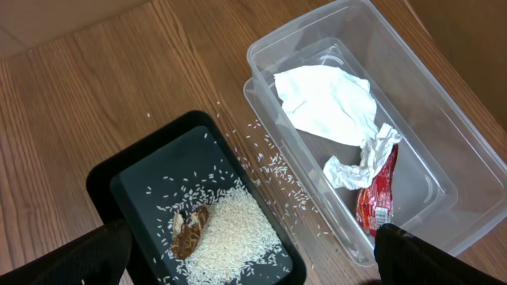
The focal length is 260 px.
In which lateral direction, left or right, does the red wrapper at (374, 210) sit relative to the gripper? Going by the photo, right.
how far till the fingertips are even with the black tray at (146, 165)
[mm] About 255 mm, forward only.
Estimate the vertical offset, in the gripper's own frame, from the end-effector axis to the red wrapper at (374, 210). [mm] It's 169 mm down.
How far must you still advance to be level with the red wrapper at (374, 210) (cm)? 21.0 cm in the pointing direction.
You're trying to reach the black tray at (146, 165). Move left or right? I'm going with left.
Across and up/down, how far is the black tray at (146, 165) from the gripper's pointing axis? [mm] Shift 159 mm left and 124 mm down.
